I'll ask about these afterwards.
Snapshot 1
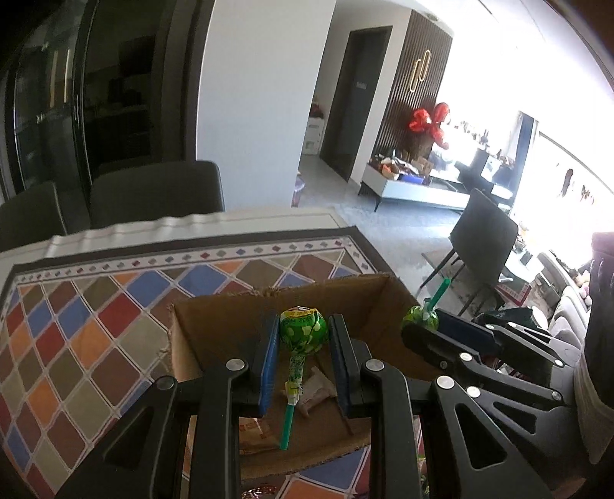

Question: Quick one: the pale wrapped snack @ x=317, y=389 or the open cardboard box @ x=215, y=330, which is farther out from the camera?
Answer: pale wrapped snack

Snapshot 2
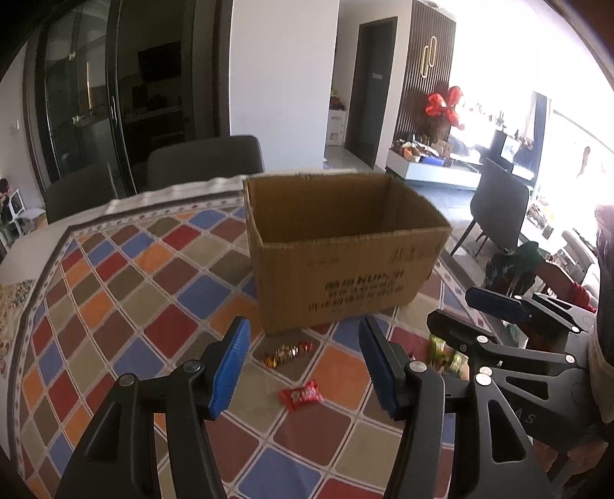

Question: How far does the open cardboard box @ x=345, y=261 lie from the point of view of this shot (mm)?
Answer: 223

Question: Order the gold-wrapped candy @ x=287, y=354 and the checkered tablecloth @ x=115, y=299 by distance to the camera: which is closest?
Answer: gold-wrapped candy

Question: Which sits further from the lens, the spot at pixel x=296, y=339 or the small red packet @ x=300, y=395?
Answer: spot at pixel x=296, y=339

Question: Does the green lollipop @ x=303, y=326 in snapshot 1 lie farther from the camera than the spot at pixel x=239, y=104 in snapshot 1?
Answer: Nope.

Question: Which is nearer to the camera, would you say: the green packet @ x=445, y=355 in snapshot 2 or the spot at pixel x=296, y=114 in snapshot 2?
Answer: green packet @ x=445, y=355 in snapshot 2

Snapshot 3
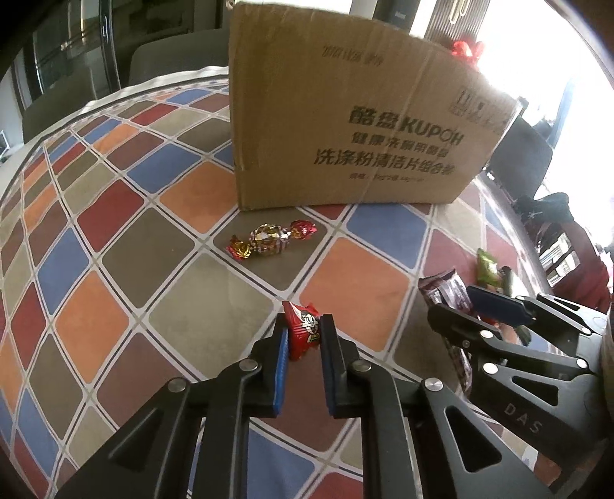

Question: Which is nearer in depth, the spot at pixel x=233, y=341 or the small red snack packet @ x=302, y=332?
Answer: small red snack packet @ x=302, y=332

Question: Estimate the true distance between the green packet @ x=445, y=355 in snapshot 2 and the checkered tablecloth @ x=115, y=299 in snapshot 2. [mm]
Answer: 520

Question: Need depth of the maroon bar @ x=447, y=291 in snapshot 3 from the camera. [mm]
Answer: 141

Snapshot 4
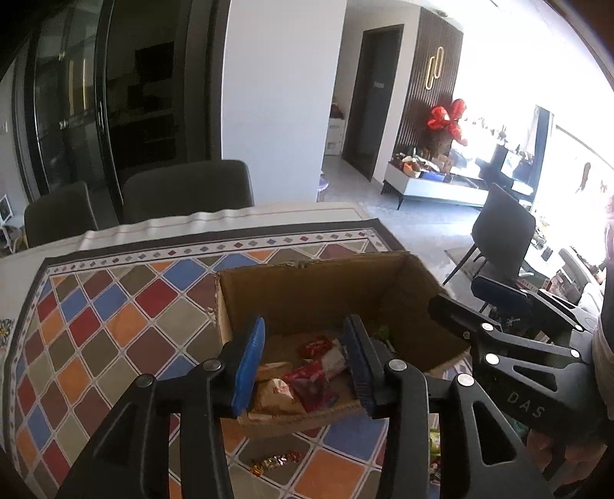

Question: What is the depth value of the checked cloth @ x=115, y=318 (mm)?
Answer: 304

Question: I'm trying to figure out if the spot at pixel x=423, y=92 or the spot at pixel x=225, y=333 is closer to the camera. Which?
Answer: spot at pixel x=225, y=333

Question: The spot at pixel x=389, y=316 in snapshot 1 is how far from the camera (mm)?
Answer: 263

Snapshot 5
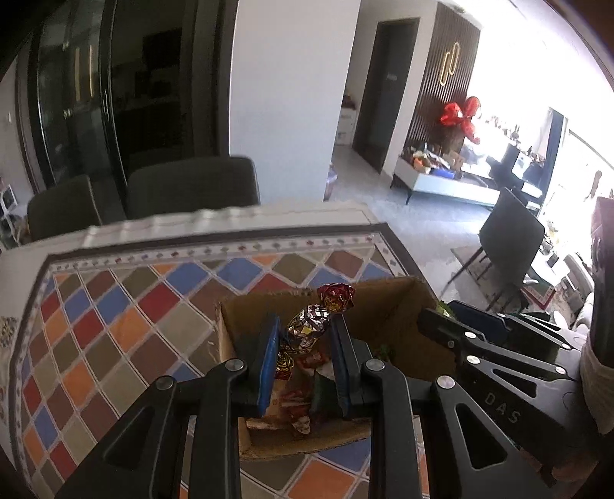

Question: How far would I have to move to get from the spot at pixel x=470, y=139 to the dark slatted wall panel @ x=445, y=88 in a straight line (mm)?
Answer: 601

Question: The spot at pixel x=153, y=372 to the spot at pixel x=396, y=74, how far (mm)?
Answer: 3376

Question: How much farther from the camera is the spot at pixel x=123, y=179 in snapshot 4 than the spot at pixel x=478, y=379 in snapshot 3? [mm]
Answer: 2154

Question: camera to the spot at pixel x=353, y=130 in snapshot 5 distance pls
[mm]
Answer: 3070

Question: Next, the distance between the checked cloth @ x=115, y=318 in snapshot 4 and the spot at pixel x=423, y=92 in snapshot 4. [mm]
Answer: 2802

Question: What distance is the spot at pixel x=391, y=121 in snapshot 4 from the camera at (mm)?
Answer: 2106

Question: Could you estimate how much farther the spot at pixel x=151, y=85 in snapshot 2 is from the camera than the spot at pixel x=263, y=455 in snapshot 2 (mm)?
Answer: 1829

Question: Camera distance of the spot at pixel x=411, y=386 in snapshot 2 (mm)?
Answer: 69

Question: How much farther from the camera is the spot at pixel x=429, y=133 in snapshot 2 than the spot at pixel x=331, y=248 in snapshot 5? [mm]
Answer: 1676

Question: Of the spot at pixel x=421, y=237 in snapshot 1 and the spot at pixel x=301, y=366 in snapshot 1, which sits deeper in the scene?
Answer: spot at pixel x=421, y=237 in snapshot 1

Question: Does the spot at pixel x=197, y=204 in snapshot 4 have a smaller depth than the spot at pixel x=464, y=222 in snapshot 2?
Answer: Yep.

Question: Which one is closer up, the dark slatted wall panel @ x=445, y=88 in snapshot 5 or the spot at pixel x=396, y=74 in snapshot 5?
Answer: dark slatted wall panel @ x=445, y=88 in snapshot 5

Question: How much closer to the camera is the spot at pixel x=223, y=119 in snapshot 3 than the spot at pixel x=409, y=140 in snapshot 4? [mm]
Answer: 1874

